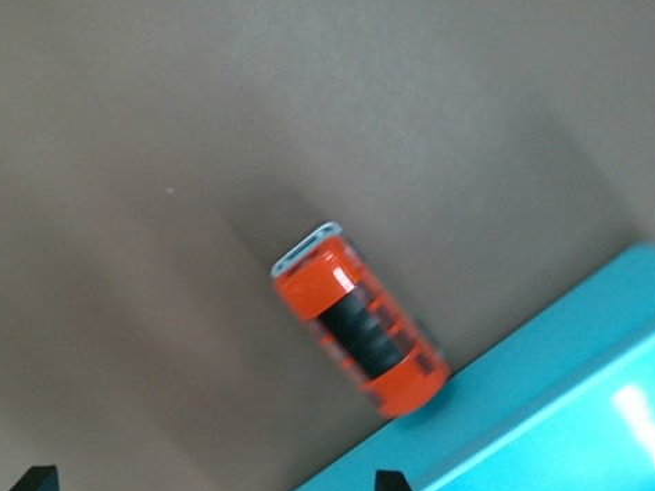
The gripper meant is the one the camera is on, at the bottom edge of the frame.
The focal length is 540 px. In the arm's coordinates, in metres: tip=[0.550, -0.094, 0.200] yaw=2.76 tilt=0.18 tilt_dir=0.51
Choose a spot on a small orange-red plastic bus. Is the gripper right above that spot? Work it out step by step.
Small orange-red plastic bus: at (324, 279)
Spot straight below the gripper: (272, 300)
Gap right in the image ≈ 0.033 m
Gap up in the image ≈ 0.030 m
Image right, in the arm's axes = (cos(yaw), sin(yaw)) = (cos(2.76), sin(2.76)) = (-0.928, 0.372)
Image up, in the arm's axes = (-sin(yaw), cos(yaw)) = (-0.372, -0.928)
Move = gap right * image right + gap up * image up = 0.033 * (-0.928, 0.372) + 0.030 * (-0.372, -0.928) = (-0.042, -0.016) m
Goal = tip + move = (0.550, -0.094) + (-0.042, -0.016) = (0.508, -0.110) m
Distance to move = sqrt((-0.042)^2 + (-0.016)^2) = 0.045 m
Lined up (within 0.02 m)? 0.045 >= 0.02, so no
